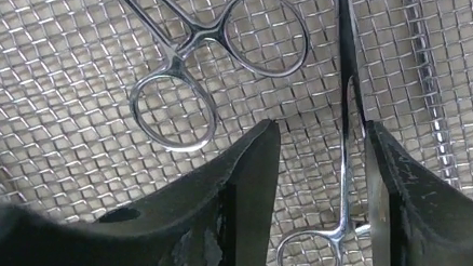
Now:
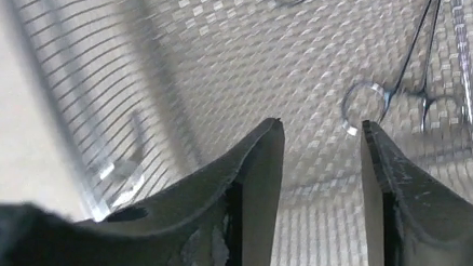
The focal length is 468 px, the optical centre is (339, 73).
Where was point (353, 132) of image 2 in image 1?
out of view
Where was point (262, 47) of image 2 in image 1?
hidden
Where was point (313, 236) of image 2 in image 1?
out of view
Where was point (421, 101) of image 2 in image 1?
hidden
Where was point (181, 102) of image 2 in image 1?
out of view
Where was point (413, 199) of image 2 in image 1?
on the gripper
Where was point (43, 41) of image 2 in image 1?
out of view
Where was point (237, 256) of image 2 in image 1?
on the gripper
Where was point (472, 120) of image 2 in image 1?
out of view
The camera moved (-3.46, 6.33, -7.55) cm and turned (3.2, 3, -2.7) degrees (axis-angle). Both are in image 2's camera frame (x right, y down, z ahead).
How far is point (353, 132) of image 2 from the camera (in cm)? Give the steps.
Match in image 1: out of view, so can't triangulate
Depth ≈ 25.3 cm
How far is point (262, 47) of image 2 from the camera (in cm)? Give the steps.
Match in image 1: hidden, so can't triangulate
Depth ≈ 23.6 cm
